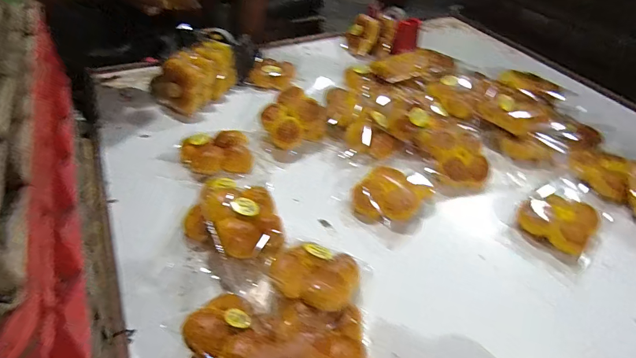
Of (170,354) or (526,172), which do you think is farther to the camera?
(526,172)

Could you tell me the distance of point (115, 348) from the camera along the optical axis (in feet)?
1.583

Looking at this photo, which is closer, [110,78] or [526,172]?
[526,172]

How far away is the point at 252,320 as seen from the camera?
47.5 centimetres

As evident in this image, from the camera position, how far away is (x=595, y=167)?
2.426 ft

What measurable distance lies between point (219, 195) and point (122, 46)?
0.725 m

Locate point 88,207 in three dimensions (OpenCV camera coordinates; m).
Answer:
(-0.361, 0.044, 0.612)

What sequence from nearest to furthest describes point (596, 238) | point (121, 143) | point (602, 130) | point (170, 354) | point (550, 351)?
point (170, 354) → point (550, 351) → point (596, 238) → point (121, 143) → point (602, 130)

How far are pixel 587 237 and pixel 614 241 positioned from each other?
63 mm

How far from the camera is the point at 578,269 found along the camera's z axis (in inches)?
24.48

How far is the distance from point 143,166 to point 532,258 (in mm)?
686

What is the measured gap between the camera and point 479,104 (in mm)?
829

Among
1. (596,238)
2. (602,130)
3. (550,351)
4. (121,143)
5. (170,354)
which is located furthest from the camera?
(602,130)

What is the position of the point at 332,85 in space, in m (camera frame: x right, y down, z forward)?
(0.030, -0.204, 0.830)

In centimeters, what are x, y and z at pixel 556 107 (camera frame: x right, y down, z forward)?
(54.2, -16.6, 88.8)

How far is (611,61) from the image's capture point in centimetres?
117.2

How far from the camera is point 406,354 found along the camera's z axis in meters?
0.509

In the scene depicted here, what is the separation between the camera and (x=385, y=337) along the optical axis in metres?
0.522

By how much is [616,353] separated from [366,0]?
236.1cm

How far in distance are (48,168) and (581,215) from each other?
2.453 ft

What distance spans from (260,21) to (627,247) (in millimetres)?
1054

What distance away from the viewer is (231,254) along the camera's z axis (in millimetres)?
527

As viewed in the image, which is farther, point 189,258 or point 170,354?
point 189,258
